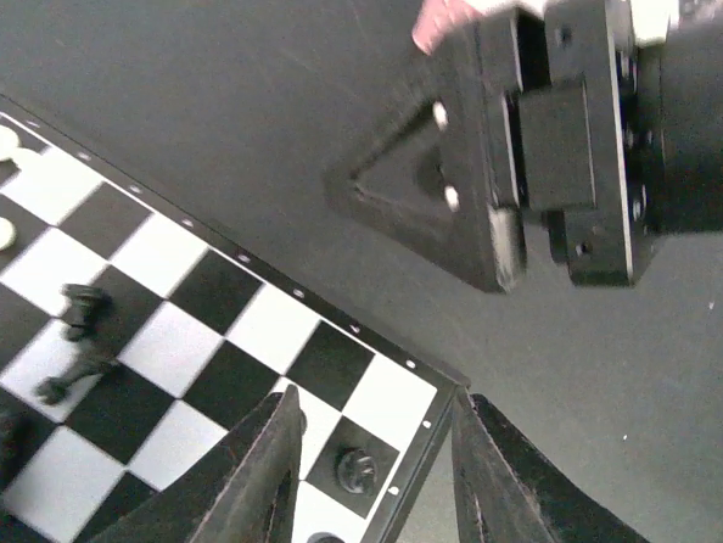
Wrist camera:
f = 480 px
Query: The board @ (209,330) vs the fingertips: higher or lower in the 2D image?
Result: higher
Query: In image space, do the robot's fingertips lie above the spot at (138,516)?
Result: yes
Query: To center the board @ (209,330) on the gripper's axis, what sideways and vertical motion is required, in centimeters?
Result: 8 left, then 5 down
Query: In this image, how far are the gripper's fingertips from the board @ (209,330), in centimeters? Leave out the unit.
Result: 14
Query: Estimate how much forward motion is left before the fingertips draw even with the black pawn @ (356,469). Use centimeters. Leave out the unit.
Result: 7
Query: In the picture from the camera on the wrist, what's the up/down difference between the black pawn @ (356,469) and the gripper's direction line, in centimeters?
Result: 10 down
